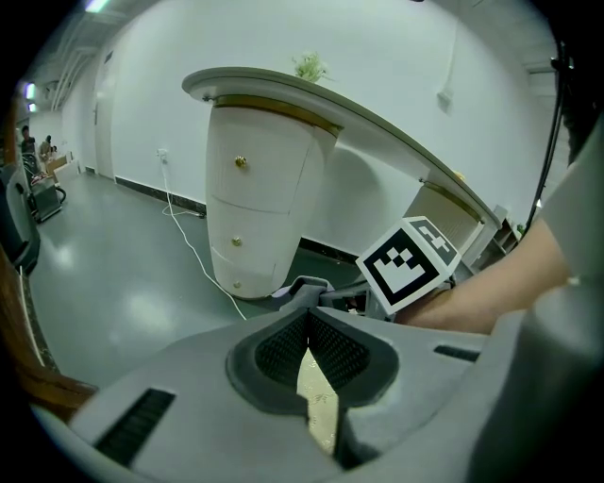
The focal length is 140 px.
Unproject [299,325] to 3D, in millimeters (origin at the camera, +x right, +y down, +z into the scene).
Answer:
(-3, 62, 93)

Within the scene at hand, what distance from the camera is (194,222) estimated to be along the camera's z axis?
893 millimetres

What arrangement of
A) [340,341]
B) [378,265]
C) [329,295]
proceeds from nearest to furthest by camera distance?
[340,341], [378,265], [329,295]

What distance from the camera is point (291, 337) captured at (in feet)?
0.27

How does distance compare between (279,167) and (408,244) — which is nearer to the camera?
(408,244)

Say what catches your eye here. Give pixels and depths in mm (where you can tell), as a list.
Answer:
- white cable (193,250)
- white rounded cabinet (265,188): 318 mm

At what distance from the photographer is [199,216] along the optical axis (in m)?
0.95

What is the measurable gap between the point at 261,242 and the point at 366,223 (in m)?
0.72

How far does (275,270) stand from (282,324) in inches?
19.10

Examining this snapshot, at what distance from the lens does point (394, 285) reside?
0.360 feet

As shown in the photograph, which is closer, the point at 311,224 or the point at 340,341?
the point at 340,341

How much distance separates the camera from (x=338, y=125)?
286 millimetres

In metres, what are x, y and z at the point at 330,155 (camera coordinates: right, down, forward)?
(0.083, -0.262, 0.398)

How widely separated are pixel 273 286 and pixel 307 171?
19.67 inches

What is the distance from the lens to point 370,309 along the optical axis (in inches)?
5.04

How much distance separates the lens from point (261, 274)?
1.692 ft

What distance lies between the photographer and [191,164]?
2.599ft

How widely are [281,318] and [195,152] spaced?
1.18 meters
